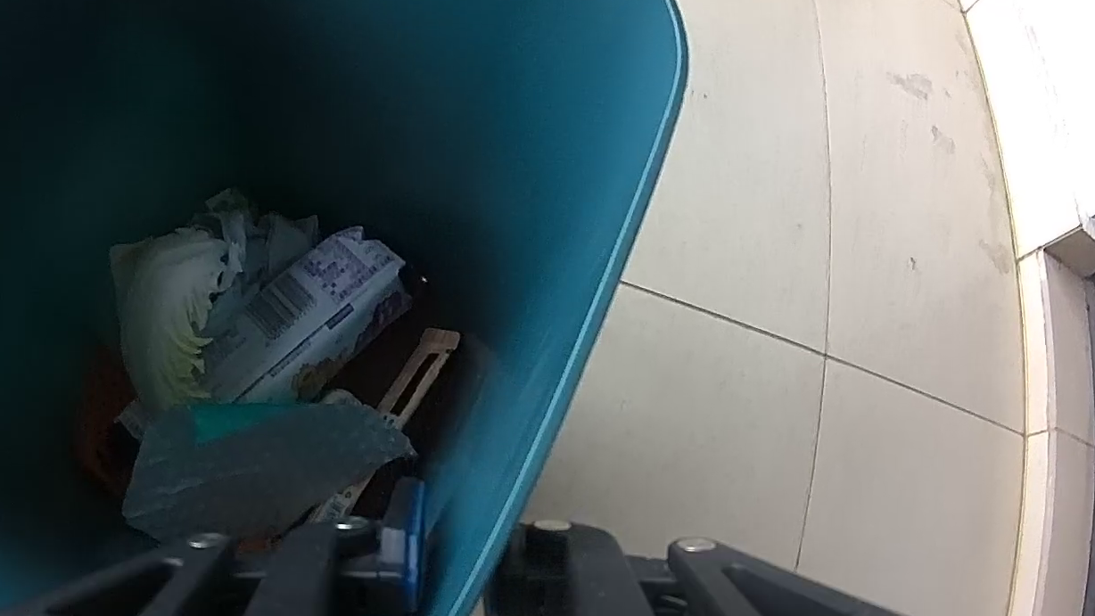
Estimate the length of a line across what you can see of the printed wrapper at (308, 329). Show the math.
Real size ≈ 5.8 cm
Opposite edges: (267, 283), (340, 364)
Size in the image = sqrt((340 - 267)^2 + (364 - 283)^2) = 109 px
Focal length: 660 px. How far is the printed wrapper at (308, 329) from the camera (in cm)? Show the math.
Depth = focal length * real size / size in the image = 660 * 5.8 / 109 = 35.1 cm
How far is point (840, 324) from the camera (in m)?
0.43
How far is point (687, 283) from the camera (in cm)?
42.3
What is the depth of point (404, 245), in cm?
34.7
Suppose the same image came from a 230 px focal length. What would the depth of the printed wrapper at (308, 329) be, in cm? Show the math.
Depth = focal length * real size / size in the image = 230 * 5.8 / 109 = 12.2 cm
